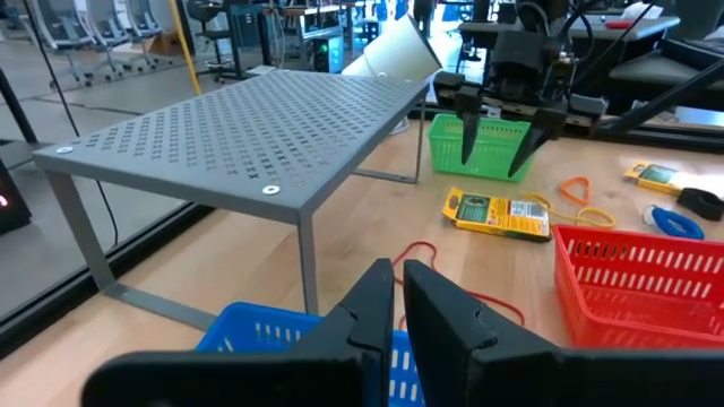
I need to point straight at the blue basket at (266, 328). How much left/right, how much up/down? left: 2.9 in and down: 3.8 in
Determine the axial distance between the fingertips and the blue basket at (266, 328). around 3.8 in
